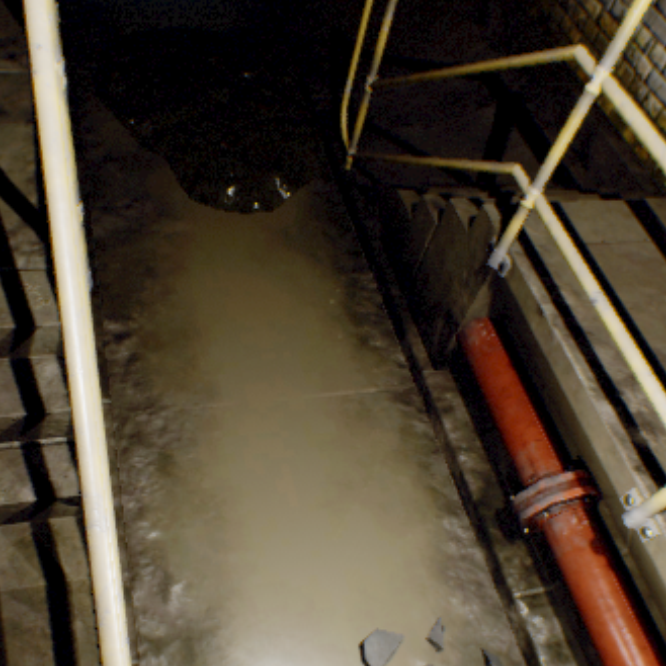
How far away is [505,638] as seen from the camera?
2809 millimetres

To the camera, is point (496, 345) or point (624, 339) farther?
point (496, 345)

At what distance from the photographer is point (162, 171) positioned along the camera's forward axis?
4.44 meters

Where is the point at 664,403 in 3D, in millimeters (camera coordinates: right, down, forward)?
(1035, 247, 2170)

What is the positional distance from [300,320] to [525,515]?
1693 millimetres

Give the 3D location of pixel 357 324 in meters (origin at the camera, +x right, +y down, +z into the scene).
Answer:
(0.12, -0.02, 3.90)

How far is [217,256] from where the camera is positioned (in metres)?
4.03

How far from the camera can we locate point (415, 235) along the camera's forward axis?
12.3ft

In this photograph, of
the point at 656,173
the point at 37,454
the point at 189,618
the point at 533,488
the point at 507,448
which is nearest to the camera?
the point at 37,454

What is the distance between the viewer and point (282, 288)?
396cm

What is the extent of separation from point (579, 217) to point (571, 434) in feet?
3.32

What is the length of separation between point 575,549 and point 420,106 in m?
3.55

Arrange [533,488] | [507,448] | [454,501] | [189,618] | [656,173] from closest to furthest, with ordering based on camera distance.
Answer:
1. [189,618]
2. [533,488]
3. [507,448]
4. [454,501]
5. [656,173]

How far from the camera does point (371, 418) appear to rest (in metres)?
3.47

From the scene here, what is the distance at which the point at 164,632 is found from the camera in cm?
248

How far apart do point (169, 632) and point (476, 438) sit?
1799 millimetres

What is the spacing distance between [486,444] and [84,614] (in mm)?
2120

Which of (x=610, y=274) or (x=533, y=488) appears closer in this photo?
(x=533, y=488)

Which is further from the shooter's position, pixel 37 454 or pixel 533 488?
pixel 533 488

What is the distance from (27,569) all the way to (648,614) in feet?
7.78

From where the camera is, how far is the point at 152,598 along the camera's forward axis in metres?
2.56

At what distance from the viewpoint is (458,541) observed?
309 centimetres

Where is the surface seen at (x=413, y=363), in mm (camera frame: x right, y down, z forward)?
(431, 198, 3692)
